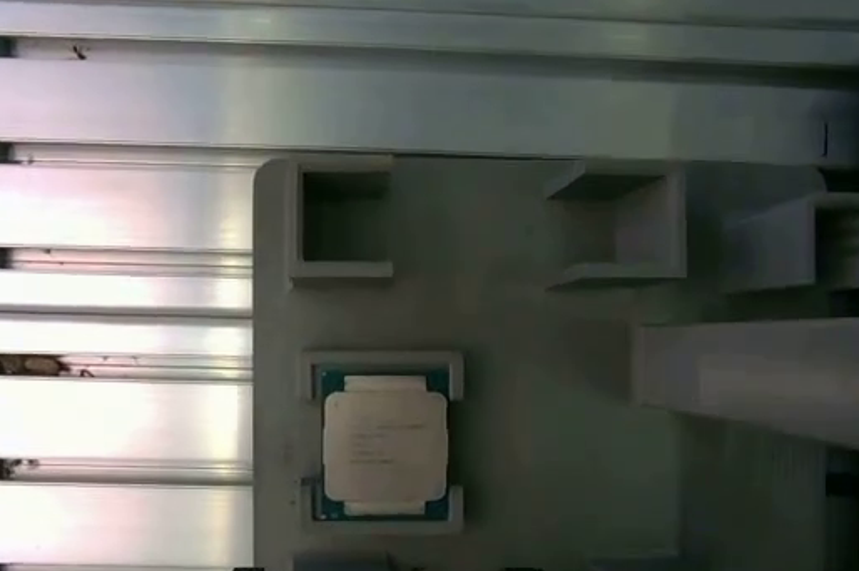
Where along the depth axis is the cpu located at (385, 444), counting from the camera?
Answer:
approx. 9.1 in
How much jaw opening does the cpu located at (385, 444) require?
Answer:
approx. 1.7 in
